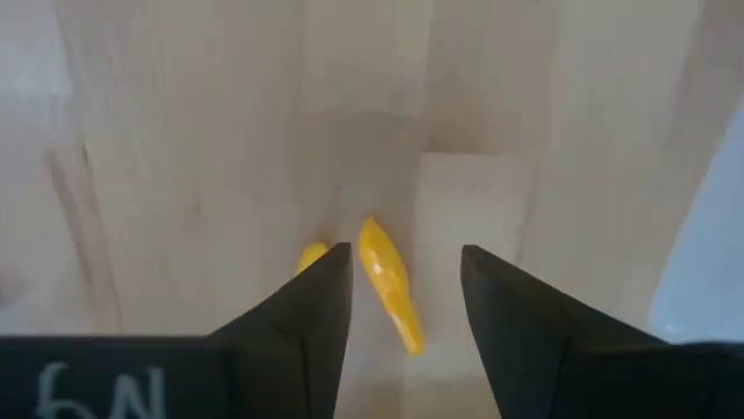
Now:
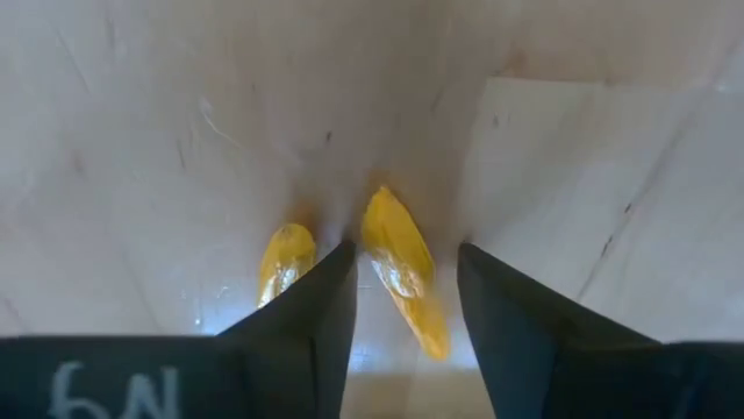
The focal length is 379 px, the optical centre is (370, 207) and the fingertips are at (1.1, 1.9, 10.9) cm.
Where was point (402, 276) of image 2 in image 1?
[385, 275]
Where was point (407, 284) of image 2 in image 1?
[388, 281]
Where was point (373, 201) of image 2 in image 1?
[364, 226]
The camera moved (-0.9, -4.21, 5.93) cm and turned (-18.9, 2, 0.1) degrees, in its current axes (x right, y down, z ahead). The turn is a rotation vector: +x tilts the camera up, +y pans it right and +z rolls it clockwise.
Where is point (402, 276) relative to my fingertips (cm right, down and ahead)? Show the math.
In image 1: (385, 275)
Lens distortion: small
Corrected for the turn = (385, 275) rotated by (18.9, -2, -0.1) degrees = (372, 149)
Shift in y = 149 - 276 = -127 px
Pixels from centre = 149 - 207 = -58 px
Depth = (focal length · move down - pixels from centre · move ahead) / shift = (379 · (-4.21) - (-58) · 5.93) / (-127) = (-1595.59 - (-343.94)) / (-127) = -1251.65 / (-127) = 9.9 cm
Right of the camera = (x - centre x) · depth / focal length = (402 - 370) · 9.9 / 379 = 0.8 cm
Down from the camera = (y - centre y) · depth / focal length = (276 - 207) · 9.9 / 379 = 1.8 cm
Offset = (right, down, depth) - fingertips = (0.8, 1.8, 9.9) - (1.1, 1.9, 10.9) = (-0.3, -0.1, -1.0) cm
Would closing now pinch that exact spot? yes
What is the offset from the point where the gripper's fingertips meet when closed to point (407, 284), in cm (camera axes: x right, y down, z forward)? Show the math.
In image 1: (388, 281)
Lens distortion: small
Corrected for the turn = (388, 281) rotated by (18.9, -2, -0.1) degrees = (375, 155)
Shift in y = 155 - 284 = -129 px
Pixels from centre = 155 - 207 = -52 px
Depth = (focal length · move down - pixels from centre · move ahead) / shift = (379 · (-4.21) - (-52) · 5.93) / (-129) = (-1595.59 - (-308.36)) / (-129) = -1287.23 / (-129) = 10.0 cm
Right of the camera = (x - centre x) · depth / focal length = (407 - 370) · 10.0 / 379 = 1.0 cm
Down from the camera = (y - centre y) · depth / focal length = (284 - 207) · 10.0 / 379 = 2.0 cm
Offset = (right, down, depth) - fingertips = (1.0, 2.0, 10.0) - (1.1, 1.9, 10.9) = (-0.1, 0.1, -0.9) cm
Would closing now pinch that exact spot? yes
